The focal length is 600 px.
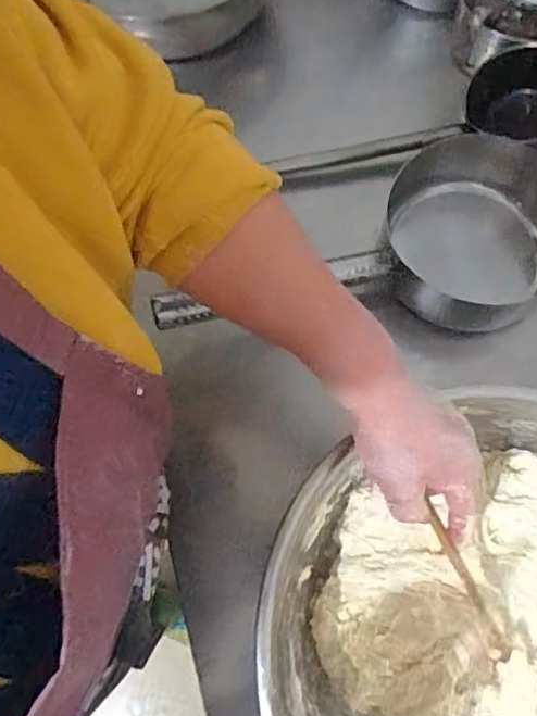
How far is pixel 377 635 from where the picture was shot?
0.471 meters

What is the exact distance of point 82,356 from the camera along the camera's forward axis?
282mm

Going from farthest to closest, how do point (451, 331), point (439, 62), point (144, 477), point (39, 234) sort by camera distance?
point (439, 62) > point (451, 331) > point (144, 477) > point (39, 234)

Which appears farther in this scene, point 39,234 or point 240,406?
point 240,406

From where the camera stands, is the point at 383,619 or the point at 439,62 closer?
the point at 383,619

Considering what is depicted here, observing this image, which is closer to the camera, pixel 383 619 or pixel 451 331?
pixel 383 619

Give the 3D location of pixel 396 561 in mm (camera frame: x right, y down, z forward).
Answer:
(101, 156, 482)

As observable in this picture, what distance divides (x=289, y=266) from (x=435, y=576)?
0.882 feet

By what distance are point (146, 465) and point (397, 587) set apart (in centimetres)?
24.8

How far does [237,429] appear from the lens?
0.635 m

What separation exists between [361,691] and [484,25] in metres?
0.639

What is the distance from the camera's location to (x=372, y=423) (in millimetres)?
350

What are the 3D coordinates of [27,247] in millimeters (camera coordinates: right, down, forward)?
(-99, -47, 254)

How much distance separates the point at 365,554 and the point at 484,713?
0.428 ft

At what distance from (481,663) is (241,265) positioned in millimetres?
332

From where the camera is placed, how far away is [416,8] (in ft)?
2.447

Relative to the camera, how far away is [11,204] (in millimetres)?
242

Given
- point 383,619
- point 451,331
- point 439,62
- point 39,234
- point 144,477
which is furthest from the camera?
point 439,62

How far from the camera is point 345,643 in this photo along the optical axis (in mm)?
472

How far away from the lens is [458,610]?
1.543 ft

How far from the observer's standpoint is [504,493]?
49.0 cm

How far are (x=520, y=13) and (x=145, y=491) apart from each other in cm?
60.4

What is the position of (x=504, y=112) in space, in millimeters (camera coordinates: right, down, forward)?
(283, -294, 683)
